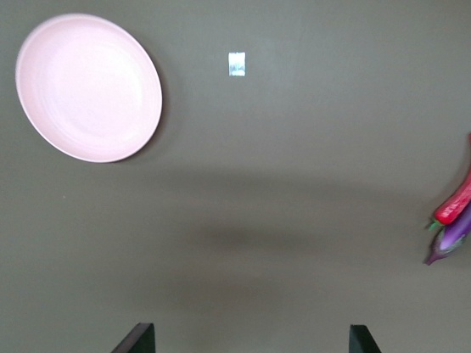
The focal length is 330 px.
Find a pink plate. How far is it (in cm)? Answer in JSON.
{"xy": [89, 91], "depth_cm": 48.7}
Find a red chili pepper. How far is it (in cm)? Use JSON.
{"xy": [445, 214], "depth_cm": 54.6}
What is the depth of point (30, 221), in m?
0.543
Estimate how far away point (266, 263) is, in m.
0.584
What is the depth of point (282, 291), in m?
0.602
